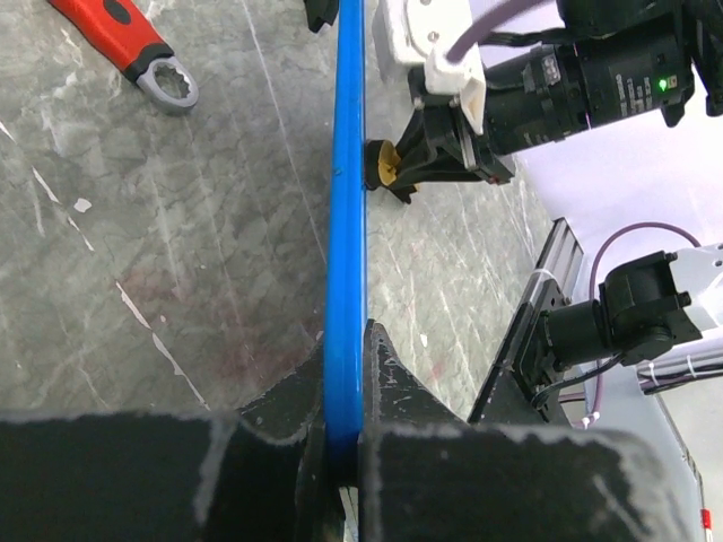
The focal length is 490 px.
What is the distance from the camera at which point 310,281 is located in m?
0.307

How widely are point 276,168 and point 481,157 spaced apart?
131 millimetres

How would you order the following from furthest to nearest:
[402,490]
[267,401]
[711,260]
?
[711,260] → [267,401] → [402,490]

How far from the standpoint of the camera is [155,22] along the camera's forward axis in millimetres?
287

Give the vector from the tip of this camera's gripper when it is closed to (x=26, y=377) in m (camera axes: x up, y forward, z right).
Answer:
(-0.021, 0.035, -0.124)

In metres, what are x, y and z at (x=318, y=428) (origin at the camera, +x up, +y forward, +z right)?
(-0.024, 0.073, -0.006)

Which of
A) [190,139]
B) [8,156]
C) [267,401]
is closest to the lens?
[267,401]

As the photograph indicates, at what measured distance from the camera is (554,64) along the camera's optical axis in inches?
10.73

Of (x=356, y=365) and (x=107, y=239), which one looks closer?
(x=356, y=365)

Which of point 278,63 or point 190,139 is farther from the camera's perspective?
point 278,63

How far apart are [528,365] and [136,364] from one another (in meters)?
0.367

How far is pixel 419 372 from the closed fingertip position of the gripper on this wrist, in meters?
0.219

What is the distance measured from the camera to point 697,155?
625mm

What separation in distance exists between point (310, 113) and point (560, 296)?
0.406m

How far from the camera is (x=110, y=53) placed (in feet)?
0.822

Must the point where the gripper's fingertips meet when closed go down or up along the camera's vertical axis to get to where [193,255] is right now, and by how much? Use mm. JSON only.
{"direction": "up", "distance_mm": 26}

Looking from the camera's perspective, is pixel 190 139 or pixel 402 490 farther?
pixel 190 139

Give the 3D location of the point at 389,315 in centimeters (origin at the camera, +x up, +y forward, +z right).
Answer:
(-3.2, 35.3, 2.0)

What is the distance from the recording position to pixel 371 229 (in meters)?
0.373

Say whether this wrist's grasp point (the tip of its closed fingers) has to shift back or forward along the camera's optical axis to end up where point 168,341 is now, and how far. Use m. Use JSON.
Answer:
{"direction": "forward", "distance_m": 0.079}

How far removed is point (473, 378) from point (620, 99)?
23.9cm

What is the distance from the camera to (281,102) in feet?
1.137

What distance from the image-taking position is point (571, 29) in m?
0.260

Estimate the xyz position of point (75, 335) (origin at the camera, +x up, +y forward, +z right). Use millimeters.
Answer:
(-26, 200, -115)

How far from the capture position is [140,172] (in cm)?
24.7

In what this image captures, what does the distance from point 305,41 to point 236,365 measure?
0.905ft

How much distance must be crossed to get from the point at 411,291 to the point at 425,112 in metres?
0.147
